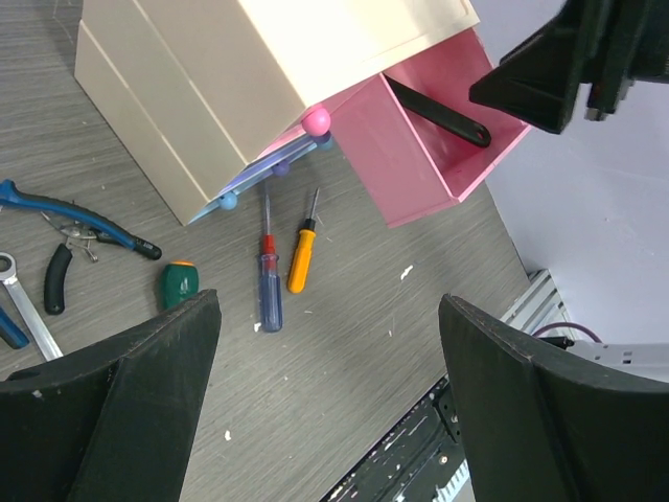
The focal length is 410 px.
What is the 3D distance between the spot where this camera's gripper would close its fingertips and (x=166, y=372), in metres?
0.064

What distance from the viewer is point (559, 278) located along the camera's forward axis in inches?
31.06

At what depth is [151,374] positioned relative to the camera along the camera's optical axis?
0.093m

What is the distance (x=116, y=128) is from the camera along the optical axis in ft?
1.244

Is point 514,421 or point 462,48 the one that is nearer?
point 514,421

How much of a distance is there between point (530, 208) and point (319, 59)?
0.664 metres

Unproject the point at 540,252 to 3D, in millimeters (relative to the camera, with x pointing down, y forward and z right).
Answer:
(-1, 793, 400)

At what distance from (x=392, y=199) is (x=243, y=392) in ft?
0.788

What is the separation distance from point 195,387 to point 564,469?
0.319ft

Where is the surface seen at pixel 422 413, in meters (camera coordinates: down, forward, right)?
(0.208, 0.530, 0.114)

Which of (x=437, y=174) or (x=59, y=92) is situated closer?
(x=437, y=174)

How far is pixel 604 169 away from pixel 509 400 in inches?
28.30

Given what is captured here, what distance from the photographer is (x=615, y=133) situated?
63.3 cm

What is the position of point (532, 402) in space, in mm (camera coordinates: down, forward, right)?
(29, 80, 39)

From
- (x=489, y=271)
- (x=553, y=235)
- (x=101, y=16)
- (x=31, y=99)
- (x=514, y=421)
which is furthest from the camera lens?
(x=553, y=235)

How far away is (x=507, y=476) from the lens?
0.301ft

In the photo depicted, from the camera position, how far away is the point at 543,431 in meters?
0.076

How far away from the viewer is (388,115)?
28.1 centimetres

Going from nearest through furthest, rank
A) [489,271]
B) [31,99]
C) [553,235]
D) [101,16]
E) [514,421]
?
1. [514,421]
2. [101,16]
3. [31,99]
4. [489,271]
5. [553,235]

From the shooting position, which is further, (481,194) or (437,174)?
(481,194)

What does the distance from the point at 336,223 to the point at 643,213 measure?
20.10 inches

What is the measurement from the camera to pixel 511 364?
0.090 meters

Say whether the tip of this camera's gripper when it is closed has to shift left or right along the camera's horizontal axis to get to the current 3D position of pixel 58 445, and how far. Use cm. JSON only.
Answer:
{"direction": "left", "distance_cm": 4.0}

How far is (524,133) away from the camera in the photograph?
1.201 feet

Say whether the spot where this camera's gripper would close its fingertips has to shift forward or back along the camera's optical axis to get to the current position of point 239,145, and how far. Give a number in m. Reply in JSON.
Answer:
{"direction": "forward", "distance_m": 0.125}

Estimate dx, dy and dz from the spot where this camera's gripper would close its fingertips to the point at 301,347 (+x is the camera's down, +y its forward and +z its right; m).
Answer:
(0.087, 0.303, -0.035)

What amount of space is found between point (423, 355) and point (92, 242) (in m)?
0.415
